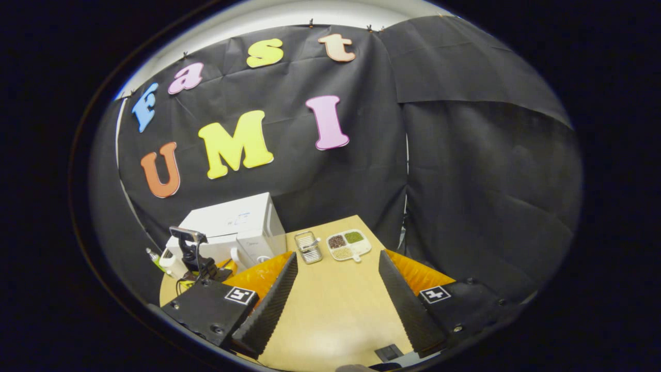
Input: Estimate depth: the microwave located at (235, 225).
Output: 17.7 inches
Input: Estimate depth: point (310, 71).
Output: 24.2 inches
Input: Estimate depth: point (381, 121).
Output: 31.5 inches
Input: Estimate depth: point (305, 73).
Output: 24.2 inches
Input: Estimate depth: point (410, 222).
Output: 43.2 inches
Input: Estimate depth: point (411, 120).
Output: 29.8 inches
